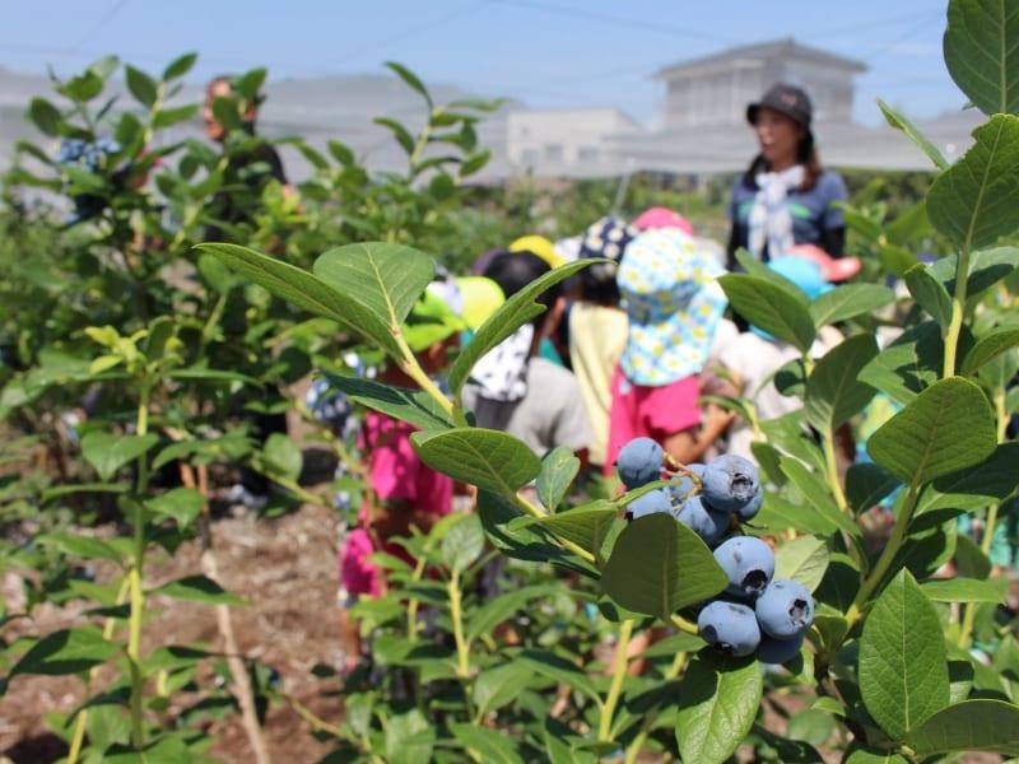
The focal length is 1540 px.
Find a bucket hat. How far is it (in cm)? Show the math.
Pixel: (669, 306)
Edge pixels: (664, 383), (673, 228)
Span in the image = sqrt((673 - 664)^2 + (383 - 228)^2) = 155 px
True span ≈ 37.9 cm
Depth = focal length * true span / span in the image = 1540 * 37.9 / 155 = 376.6 cm
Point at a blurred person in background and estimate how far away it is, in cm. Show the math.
Pixel: (599, 325)
Edge pixels: (594, 467), (604, 218)
Span in the image = sqrt((604 - 594)^2 + (467 - 218)^2) = 249 px
True span ≈ 66.4 cm
Depth = focal length * true span / span in the image = 1540 * 66.4 / 249 = 410.7 cm
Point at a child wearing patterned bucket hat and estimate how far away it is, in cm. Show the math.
Pixel: (396, 466)
Edge pixels: (347, 669), (442, 275)
Span in the image = sqrt((442 - 347)^2 + (669 - 275)^2) = 405 px
True span ≈ 89.0 cm
Depth = focal length * true span / span in the image = 1540 * 89.0 / 405 = 338.4 cm
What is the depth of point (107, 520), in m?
5.184
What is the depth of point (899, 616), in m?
1.823
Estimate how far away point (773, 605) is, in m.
1.801
